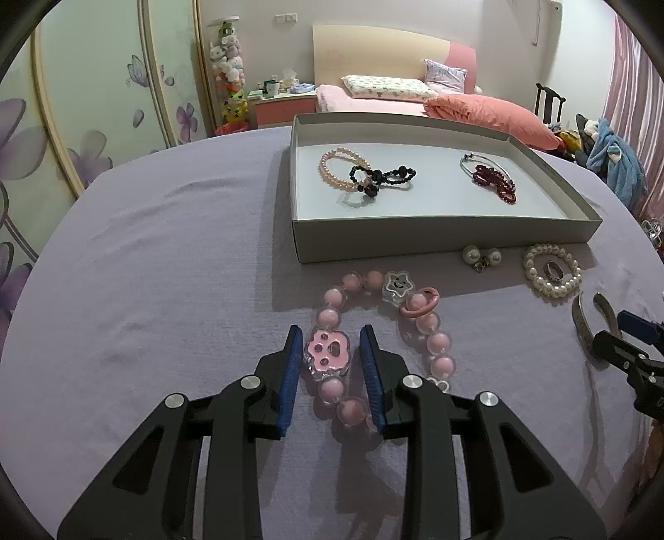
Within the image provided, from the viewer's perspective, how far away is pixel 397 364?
87mm

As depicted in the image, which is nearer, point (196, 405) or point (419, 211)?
point (196, 405)

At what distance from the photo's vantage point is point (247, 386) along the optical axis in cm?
7.3

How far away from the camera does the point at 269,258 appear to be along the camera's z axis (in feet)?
0.529

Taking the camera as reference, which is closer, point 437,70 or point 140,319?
point 140,319

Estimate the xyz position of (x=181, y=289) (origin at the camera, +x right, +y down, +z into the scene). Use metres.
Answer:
(-0.097, 0.013, 0.145)

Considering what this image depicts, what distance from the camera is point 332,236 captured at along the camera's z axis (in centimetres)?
14.2

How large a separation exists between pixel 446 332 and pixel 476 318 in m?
0.024

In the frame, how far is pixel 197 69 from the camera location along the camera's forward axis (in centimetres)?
127.0

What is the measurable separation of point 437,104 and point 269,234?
4.817ft

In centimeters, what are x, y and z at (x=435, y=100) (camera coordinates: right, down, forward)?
(59.5, -97.6, 115.0)

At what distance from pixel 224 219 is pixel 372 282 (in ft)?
0.415

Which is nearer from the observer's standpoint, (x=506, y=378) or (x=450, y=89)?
(x=506, y=378)

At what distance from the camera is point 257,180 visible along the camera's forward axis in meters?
0.223

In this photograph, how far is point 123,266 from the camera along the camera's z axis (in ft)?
0.518

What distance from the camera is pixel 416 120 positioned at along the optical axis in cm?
27.2

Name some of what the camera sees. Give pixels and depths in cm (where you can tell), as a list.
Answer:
- thin silver wire bangle (469,166)
- dark red bead strand (496,182)
- shallow grey cardboard tray (435,241): 15.3 cm
- chunky pink bead bracelet (415,307)
- pale pink bead bracelet (332,166)
- worktop (166,257): 16.3 cm

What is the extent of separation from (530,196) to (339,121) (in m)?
0.244
